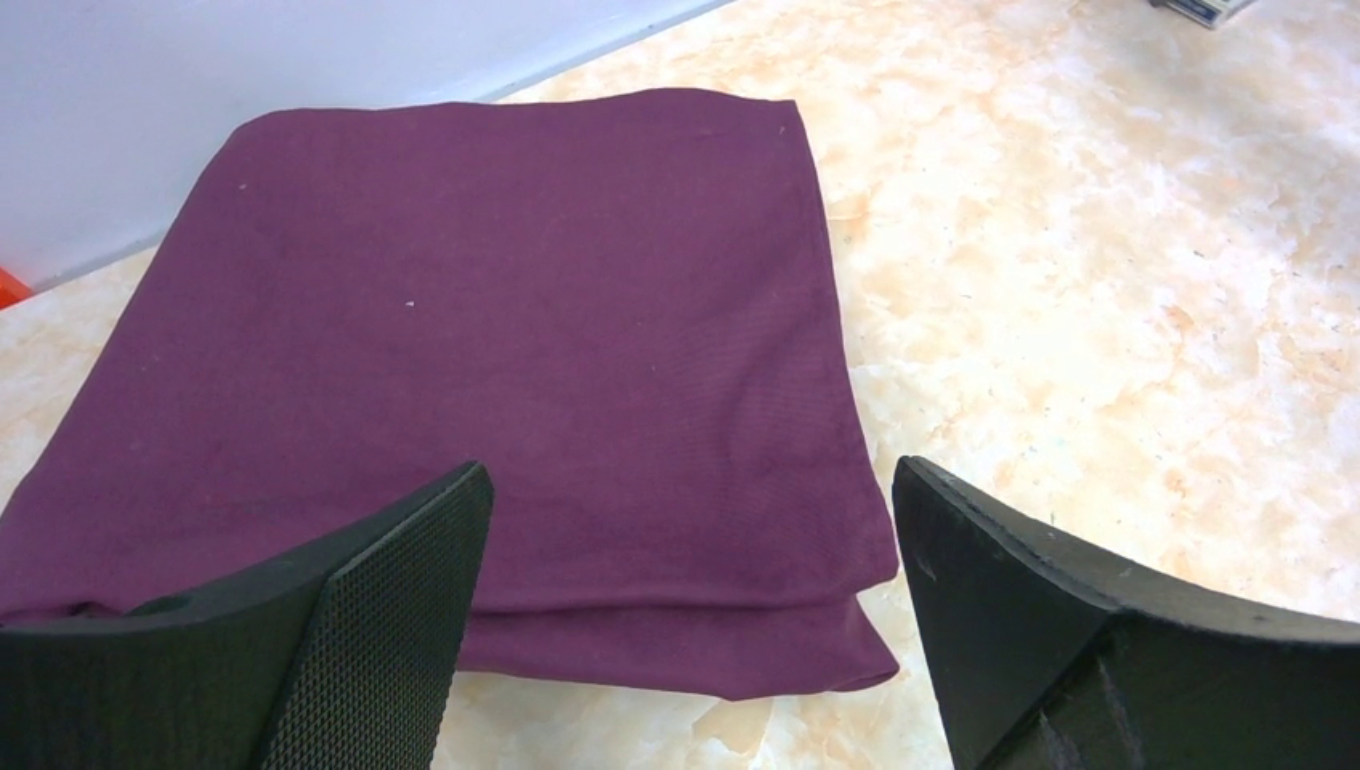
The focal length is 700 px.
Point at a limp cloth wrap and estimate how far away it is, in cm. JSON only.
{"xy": [483, 307], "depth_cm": 36.3}
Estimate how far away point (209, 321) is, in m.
0.346
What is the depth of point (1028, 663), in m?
0.089
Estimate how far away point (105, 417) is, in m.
0.314
